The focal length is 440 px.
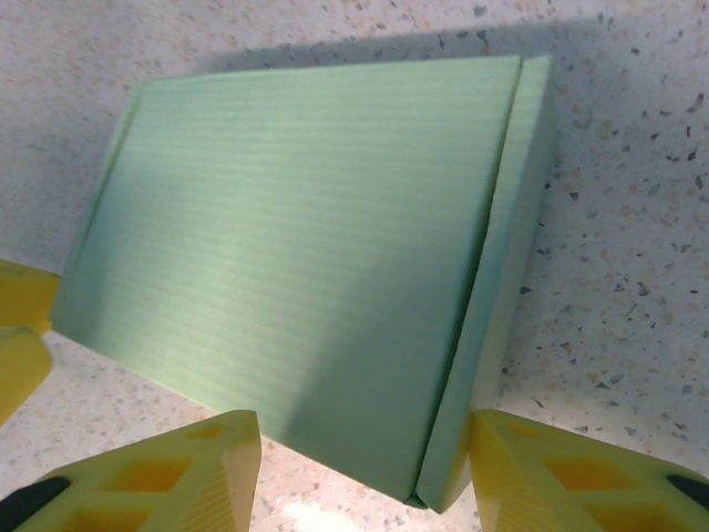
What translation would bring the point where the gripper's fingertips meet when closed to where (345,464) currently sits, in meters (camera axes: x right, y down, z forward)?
(-0.004, 0.008, 0.001)

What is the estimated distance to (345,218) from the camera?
109 mm

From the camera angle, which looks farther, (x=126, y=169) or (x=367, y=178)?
(x=126, y=169)

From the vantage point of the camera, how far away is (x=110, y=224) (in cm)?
15.4

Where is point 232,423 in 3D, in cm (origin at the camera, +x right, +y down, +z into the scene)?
(-2.4, 3.0, 8.3)

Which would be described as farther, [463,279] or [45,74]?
[45,74]

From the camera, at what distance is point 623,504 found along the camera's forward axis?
2.29 inches

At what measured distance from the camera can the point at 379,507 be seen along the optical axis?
14.5cm

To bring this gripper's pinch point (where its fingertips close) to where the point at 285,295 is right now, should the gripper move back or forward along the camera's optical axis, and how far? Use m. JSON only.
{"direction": "forward", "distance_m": 0.019}

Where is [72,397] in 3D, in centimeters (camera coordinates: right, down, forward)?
(-15.4, 6.9, 23.3)

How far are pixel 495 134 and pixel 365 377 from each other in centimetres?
6.1

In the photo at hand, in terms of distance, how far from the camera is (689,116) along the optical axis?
0.115 meters

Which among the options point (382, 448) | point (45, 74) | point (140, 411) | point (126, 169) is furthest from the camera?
point (45, 74)

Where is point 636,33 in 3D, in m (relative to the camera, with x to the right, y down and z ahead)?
(0.081, -0.068, 0.124)

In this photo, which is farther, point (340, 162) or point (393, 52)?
point (393, 52)

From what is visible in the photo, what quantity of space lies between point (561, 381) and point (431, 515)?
5.9 centimetres

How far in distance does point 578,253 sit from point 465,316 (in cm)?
5.5

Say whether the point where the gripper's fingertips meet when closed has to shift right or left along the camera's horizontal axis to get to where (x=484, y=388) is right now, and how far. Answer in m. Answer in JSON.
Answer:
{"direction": "right", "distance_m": 0.030}

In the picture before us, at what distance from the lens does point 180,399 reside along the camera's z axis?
0.194 m

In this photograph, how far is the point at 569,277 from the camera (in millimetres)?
125

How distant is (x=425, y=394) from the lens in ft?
0.296

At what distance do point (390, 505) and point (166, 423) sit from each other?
112mm

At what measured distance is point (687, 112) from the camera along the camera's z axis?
0.380 feet

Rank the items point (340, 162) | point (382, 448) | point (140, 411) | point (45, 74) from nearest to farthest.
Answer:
point (382, 448) → point (340, 162) → point (140, 411) → point (45, 74)

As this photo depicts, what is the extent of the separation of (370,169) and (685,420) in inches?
4.02

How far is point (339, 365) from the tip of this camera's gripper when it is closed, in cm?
1.6

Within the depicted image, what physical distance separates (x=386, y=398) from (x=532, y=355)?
0.057 meters
